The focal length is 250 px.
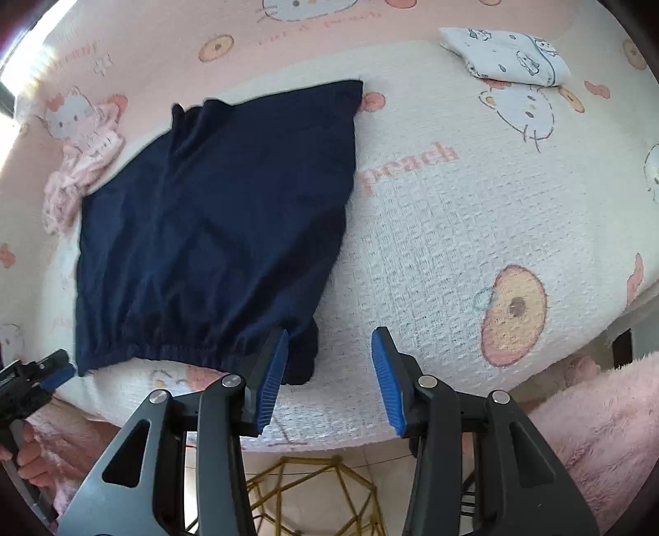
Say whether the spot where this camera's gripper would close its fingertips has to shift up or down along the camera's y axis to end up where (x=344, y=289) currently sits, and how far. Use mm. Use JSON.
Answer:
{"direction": "up", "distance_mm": 27}

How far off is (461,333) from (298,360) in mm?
103

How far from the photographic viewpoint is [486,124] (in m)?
0.185

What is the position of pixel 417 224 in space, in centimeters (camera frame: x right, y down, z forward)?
(6.3, -3.6, 16.7)

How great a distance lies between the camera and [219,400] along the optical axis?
0.065 metres

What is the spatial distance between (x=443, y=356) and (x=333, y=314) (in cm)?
7.6

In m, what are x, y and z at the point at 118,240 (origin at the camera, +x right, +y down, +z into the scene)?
(-0.227, -0.038, 0.205)

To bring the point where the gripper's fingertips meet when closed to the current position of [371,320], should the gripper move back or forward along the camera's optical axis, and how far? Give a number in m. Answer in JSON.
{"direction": "forward", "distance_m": 0.026}

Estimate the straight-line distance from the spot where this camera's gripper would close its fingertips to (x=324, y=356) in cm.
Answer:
3.0

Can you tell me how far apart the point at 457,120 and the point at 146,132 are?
0.460m

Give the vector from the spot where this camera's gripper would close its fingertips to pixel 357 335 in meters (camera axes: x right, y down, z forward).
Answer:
(0.018, 0.000, 0.026)

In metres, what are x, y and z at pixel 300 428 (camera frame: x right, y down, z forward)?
(-0.018, 0.101, 0.145)

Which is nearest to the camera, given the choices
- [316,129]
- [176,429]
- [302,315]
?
[176,429]

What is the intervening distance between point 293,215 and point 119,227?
215mm

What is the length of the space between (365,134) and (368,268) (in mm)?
127

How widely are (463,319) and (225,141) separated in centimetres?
26.3

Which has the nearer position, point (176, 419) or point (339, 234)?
point (176, 419)

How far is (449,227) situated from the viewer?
0.532ft

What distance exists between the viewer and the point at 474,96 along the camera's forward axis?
0.197m

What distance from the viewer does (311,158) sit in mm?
191

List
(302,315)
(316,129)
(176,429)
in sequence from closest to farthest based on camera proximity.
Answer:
(176,429) < (302,315) < (316,129)

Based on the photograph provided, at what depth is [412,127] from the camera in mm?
198

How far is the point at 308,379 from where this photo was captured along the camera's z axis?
0.148 m

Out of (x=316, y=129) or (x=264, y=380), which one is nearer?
(x=264, y=380)

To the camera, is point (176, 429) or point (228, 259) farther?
point (228, 259)

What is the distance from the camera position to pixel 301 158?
193 mm

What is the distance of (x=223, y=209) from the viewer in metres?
0.190
